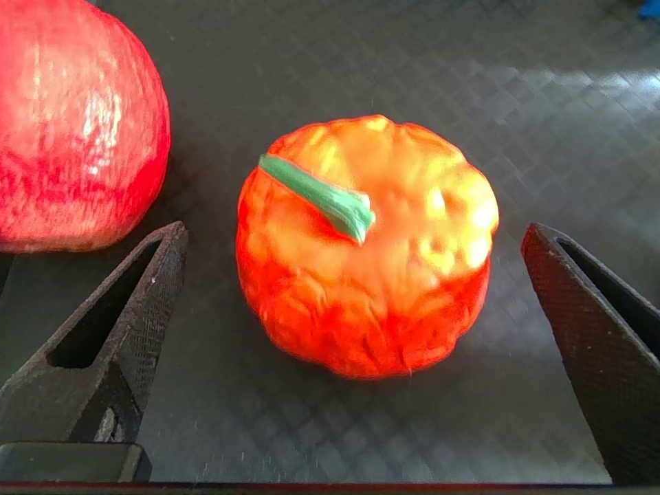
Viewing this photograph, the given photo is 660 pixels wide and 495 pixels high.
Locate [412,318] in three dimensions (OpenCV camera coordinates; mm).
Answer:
(20, 17, 107)

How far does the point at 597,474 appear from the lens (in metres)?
0.145

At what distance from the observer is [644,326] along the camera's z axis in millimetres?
86

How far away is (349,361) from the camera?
0.379 ft

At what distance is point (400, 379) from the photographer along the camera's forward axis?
0.508ft

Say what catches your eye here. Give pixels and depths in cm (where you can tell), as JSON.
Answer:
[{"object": "black tray", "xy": [291, 55]}, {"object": "orange pumpkin-like fruit", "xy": [364, 248], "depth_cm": 10.8}]

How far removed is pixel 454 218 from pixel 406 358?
37 millimetres

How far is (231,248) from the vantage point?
0.548 ft

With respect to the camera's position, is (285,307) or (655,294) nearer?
(285,307)

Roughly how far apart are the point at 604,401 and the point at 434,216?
5.2 centimetres

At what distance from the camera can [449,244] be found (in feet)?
0.352

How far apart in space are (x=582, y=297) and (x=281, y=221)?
70mm

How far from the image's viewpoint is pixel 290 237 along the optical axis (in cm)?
11.0

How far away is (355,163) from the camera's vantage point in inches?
4.51

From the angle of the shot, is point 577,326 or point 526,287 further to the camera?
point 526,287

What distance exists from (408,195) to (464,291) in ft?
0.090

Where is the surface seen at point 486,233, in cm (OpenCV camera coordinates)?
(3.9, -0.4, 11.1)
